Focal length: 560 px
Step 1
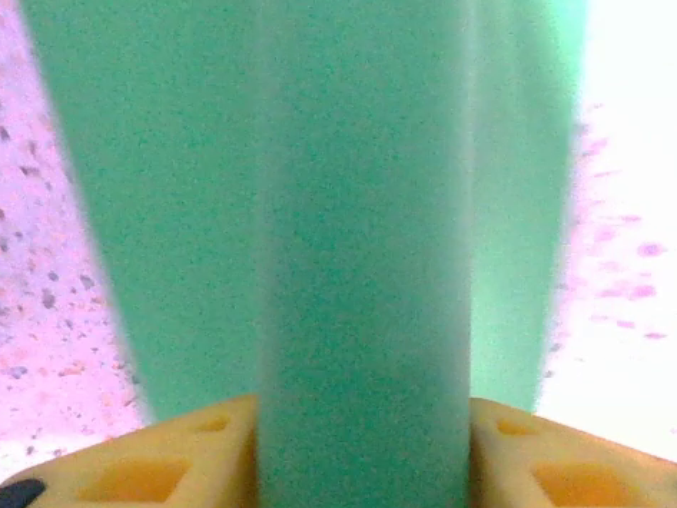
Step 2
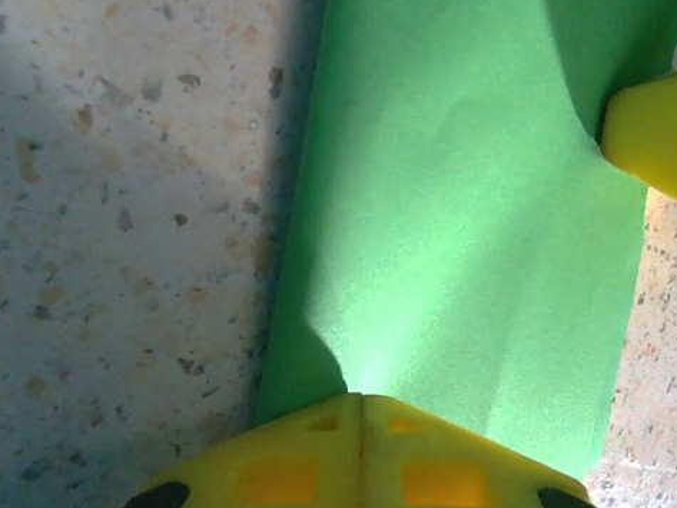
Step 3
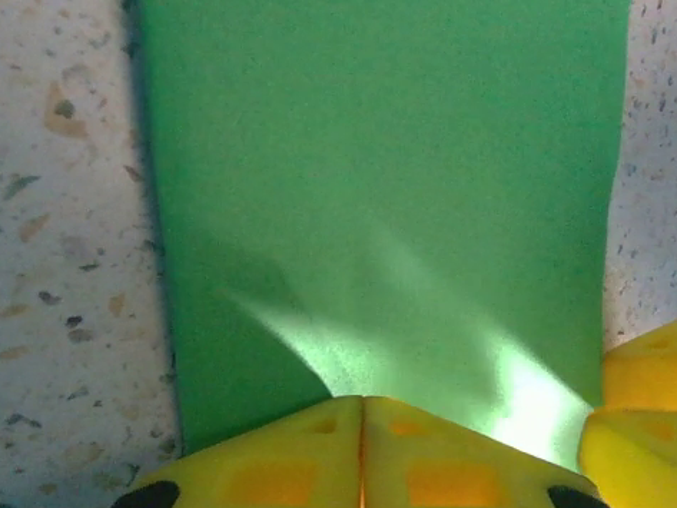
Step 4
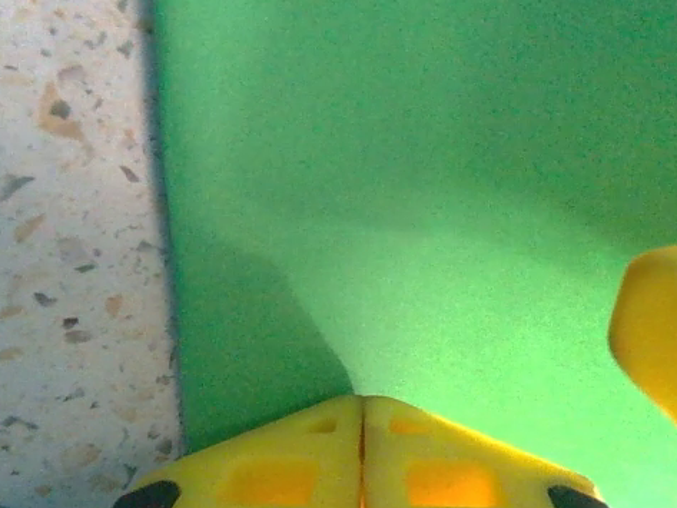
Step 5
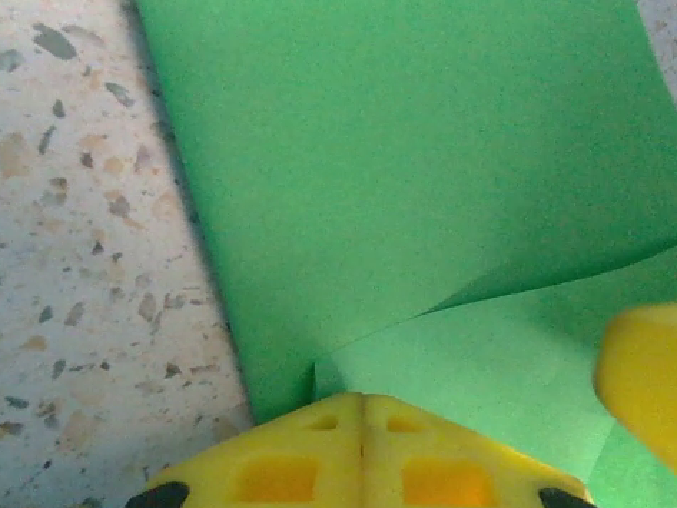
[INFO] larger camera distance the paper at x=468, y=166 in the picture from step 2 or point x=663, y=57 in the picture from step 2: Point x=663, y=57 in the picture from step 2.
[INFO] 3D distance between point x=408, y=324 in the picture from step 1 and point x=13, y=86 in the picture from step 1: 11 centimetres.
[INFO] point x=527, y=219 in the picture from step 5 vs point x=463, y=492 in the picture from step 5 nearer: Point x=463, y=492 in the picture from step 5.
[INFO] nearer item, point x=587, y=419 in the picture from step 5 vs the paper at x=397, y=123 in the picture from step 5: The paper at x=397, y=123 in the picture from step 5.
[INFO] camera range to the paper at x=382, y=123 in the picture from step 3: 9 centimetres.
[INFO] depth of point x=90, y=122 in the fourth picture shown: 6 centimetres.
